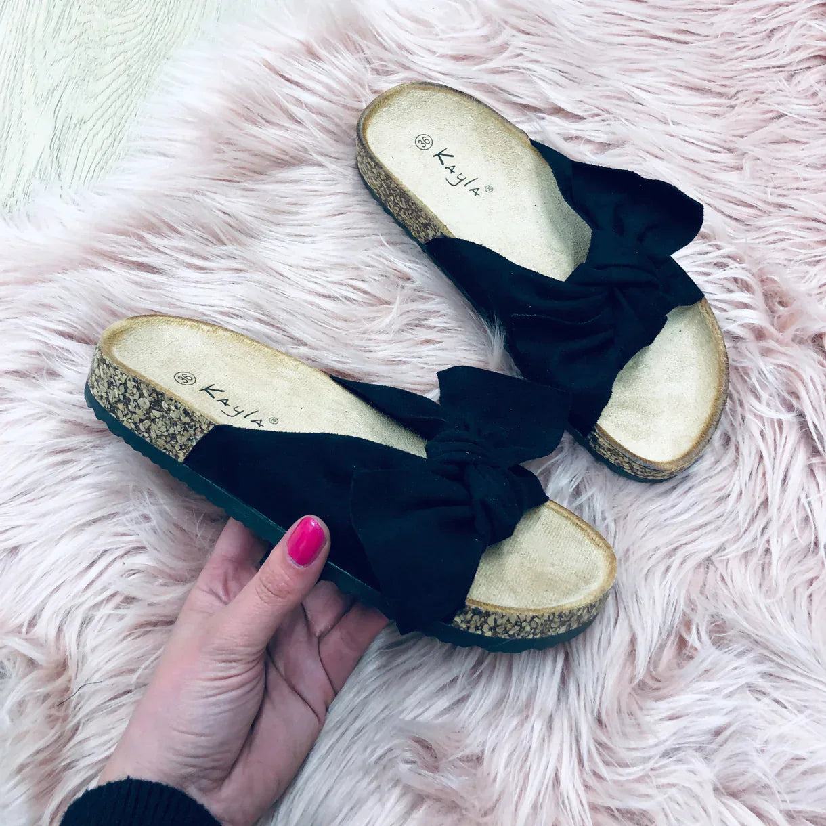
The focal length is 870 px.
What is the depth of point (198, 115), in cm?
41.7
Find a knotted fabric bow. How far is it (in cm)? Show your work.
Location: (596, 290)
Edge pixels: (516, 361), (675, 188)
Apparent size = sqrt((675 - 516)^2 + (361 - 188)^2) = 235 px
Real size ≈ 10.4 cm
Depth = focal length * real size / apparent size = 870 * 10.4 / 235 = 38.5 cm
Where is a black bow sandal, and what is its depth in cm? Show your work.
Location: (367, 476)
Edge pixels: (98, 353), (611, 584)
Apparent size = sqrt((611 - 98)^2 + (584 - 353)^2) = 563 px
Real size ≈ 23.0 cm
Depth = focal length * real size / apparent size = 870 * 23.0 / 563 = 35.5 cm
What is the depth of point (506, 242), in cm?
41.6
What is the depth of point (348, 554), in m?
0.35
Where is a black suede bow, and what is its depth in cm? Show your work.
Location: (403, 489)
Edge pixels: (191, 469), (555, 446)
Apparent size = sqrt((555 - 191)^2 + (469 - 446)^2) = 365 px
Real size ≈ 14.7 cm
Depth = focal length * real size / apparent size = 870 * 14.7 / 365 = 35.0 cm
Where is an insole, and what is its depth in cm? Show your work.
Location: (329, 406)
Edge pixels: (126, 319), (601, 588)
Apparent size = sqrt((601 - 126)^2 + (588 - 319)^2) = 546 px
Real size ≈ 23.3 cm
Depth = focal length * real size / apparent size = 870 * 23.3 / 546 = 37.1 cm
